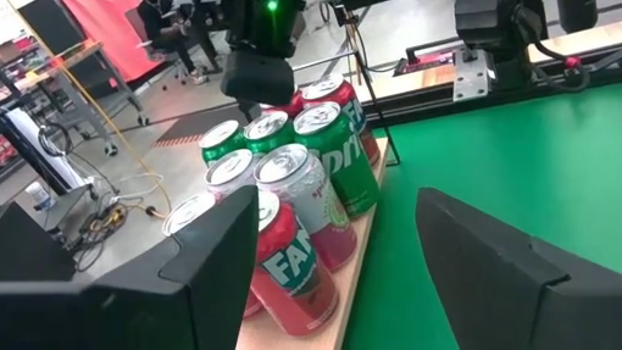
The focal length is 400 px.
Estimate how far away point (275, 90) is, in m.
0.328
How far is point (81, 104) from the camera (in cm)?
399.0
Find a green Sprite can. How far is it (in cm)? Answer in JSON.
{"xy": [221, 142], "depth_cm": 46.7}
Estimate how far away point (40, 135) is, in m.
2.965
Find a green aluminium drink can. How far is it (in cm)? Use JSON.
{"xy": [327, 134], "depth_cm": 39.3}
